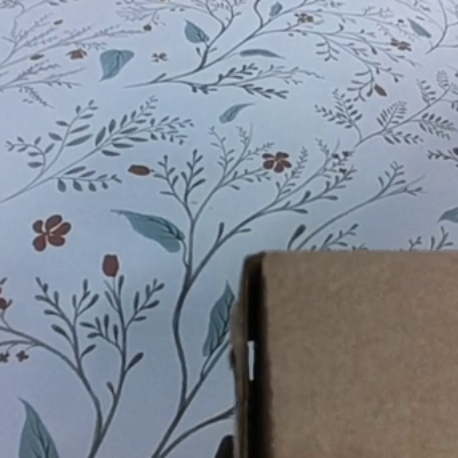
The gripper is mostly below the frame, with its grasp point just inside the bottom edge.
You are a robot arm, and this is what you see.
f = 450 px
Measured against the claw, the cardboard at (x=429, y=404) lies right.
